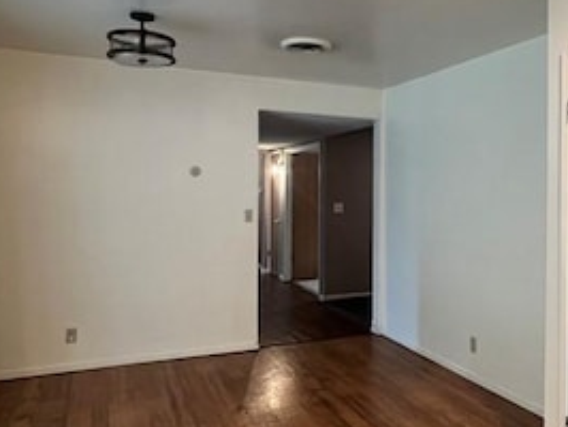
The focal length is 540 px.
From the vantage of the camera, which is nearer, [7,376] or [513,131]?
[513,131]

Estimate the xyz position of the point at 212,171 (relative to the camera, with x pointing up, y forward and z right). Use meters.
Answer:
(0.37, 4.88, -0.56)

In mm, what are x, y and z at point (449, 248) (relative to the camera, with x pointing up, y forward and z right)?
(-286, 4331, 1402)

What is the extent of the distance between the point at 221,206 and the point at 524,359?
2.78 m

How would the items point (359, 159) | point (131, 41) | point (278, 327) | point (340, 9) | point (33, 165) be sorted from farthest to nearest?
point (359, 159), point (278, 327), point (33, 165), point (131, 41), point (340, 9)

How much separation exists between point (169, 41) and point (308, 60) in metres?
1.30

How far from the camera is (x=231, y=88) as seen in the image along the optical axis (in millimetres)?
4867

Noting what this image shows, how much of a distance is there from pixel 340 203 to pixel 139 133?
3.36m

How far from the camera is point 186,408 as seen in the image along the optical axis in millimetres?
3752

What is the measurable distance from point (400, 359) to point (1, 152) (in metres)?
3.52

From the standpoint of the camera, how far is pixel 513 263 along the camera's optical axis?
140 inches

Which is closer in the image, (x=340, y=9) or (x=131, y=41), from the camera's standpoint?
(x=340, y=9)

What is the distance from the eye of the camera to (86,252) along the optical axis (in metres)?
4.64

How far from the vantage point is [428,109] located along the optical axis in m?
4.57

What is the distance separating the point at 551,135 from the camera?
2.38 meters

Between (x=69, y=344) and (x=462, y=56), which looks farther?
(x=69, y=344)

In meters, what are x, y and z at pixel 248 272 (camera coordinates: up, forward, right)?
(-0.51, 4.99, -0.25)

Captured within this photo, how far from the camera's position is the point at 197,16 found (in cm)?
329

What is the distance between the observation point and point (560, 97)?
91.2 inches

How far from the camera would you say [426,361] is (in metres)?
4.54

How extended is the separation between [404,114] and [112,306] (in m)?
3.00

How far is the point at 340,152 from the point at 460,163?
335cm

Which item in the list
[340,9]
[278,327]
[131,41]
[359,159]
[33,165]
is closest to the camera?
[340,9]
